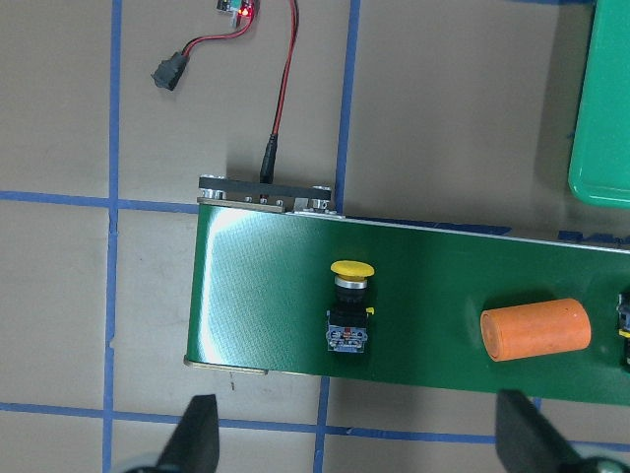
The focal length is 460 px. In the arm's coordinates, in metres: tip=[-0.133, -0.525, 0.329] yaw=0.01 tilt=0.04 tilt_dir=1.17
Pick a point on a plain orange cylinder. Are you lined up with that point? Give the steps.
Plain orange cylinder: at (547, 327)
Going straight down, the gripper lands at: (329, 278)
Offset right in the picture: about 0.192 m
Offset up in the picture: about -0.044 m
Picture right, in the arm's axes = (cos(yaw), sin(yaw)) = (cos(0.01), sin(0.01)) = (1.000, 0.010)
Picture up, in the arm's axes = (-sin(yaw), cos(yaw)) = (-0.010, 1.000)
Move = offset right * picture right + offset up * picture up = 0.192 * (1.000, 0.010) + (-0.044) * (-0.010, 1.000) = (0.192, -0.042) m
Goal = tip + move = (-0.133, -0.525) + (0.192, -0.042) = (0.059, -0.567) m
Length of the move = sqrt(0.192^2 + (-0.042)^2) = 0.197 m
Lined up (within 0.02 m)? 0.197 >= 0.02, so no
